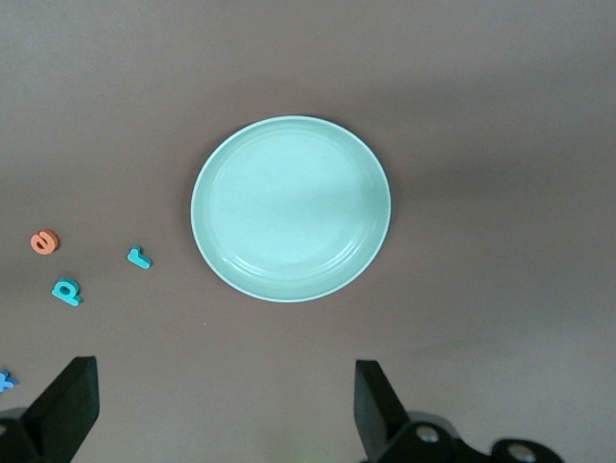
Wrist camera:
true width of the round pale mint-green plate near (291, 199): 0.197m
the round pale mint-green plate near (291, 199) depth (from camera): 0.453m
